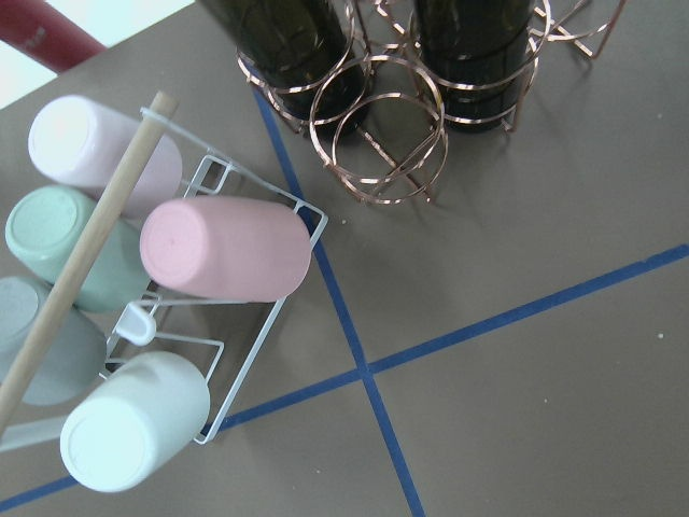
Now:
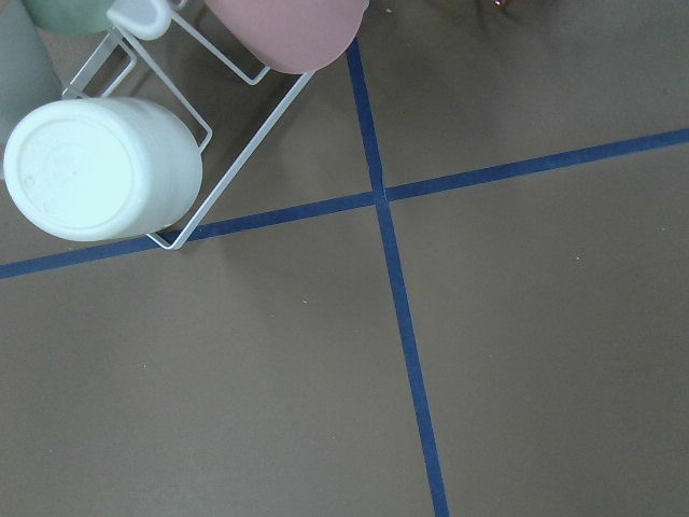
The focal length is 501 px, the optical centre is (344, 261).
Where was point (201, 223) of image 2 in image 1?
[227, 415]
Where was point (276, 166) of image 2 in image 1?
[277, 359]
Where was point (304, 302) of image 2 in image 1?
[317, 472]
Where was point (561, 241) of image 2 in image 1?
[527, 388]
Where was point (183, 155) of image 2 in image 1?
[187, 395]
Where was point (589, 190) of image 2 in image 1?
[542, 338]
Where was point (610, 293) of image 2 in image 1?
[584, 429]
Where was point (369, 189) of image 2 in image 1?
[354, 366]
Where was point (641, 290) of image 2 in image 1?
[611, 422]
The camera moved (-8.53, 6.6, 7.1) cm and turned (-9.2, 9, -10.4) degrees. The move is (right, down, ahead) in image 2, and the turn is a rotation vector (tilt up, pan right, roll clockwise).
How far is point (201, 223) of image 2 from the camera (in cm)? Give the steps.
In image 1: (227, 415)
Lens distortion: small
With the camera's turn undone = (227, 415) rotated by (9.2, -9, 10.4) degrees = (126, 306)
Shift in y = 306 - 223 = 83 px
Pixels from centre = 306 - 261 = 45 px
Depth = (focal length · move down - pixels from centre · move ahead) / shift = (501 · 6.6 - 45 · 7.1) / 83 = (3306.6 - 319.5) / 83 = 2987.1 / 83 = 36.0 cm
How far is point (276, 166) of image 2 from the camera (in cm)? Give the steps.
In image 1: (277, 359)
Lens distortion: small
With the camera's turn undone = (277, 359) rotated by (9.2, -9, 10.4) degrees = (187, 259)
Shift in y = 259 - 166 = 93 px
Pixels from centre = 259 - 261 = -2 px
Depth = (focal length · move down - pixels from centre · move ahead) / shift = (501 · 6.6 - (-2) · 7.1) / 93 = (3306.6 - (-14.2)) / 93 = 3320.8 / 93 = 35.7 cm
